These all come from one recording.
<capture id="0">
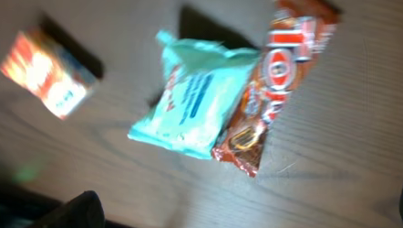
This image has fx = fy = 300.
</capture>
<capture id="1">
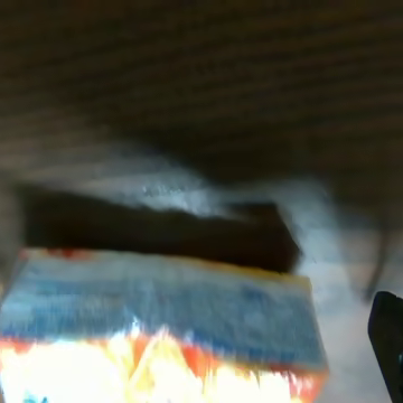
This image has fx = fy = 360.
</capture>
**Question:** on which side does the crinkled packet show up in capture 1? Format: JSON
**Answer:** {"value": "left"}

